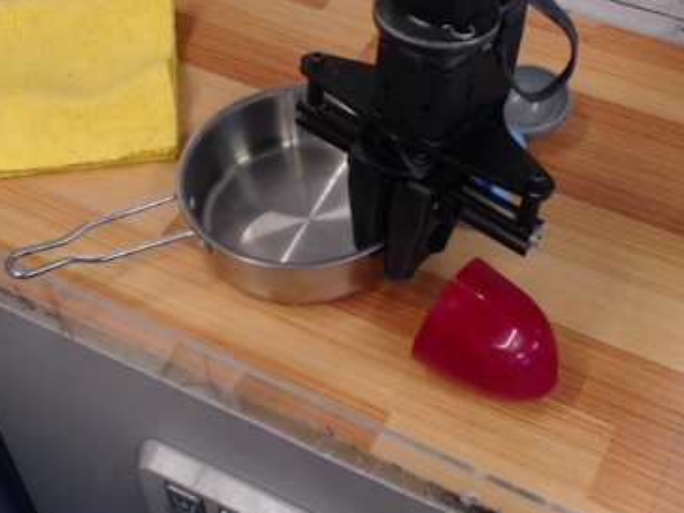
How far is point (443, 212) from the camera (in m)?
0.39
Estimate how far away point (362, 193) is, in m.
0.40
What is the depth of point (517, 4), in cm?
37.4
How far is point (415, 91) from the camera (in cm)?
36.7
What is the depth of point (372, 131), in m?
0.40
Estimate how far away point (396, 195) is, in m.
0.42
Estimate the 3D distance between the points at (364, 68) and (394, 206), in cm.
5.2
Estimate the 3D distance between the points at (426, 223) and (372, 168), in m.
0.03
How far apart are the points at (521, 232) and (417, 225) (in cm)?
3.7
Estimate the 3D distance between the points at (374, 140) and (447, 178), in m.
0.03
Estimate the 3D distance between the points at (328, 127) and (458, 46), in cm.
8.2
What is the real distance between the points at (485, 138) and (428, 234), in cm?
3.9
